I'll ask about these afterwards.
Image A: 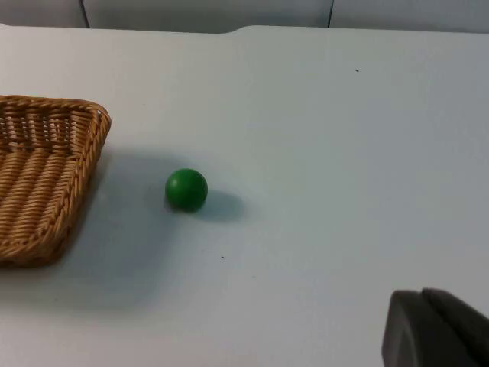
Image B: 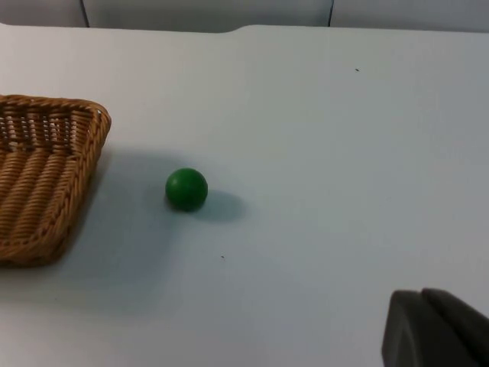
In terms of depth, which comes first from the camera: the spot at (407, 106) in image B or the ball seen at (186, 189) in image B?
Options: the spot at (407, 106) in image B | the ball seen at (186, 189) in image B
the ball seen at (186, 189) in image B
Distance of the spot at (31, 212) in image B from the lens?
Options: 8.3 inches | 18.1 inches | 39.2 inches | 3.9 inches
18.1 inches
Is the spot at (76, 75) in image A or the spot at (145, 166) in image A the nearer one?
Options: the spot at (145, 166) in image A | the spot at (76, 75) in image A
the spot at (145, 166) in image A
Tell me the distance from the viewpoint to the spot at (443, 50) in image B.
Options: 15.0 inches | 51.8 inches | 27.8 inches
27.8 inches
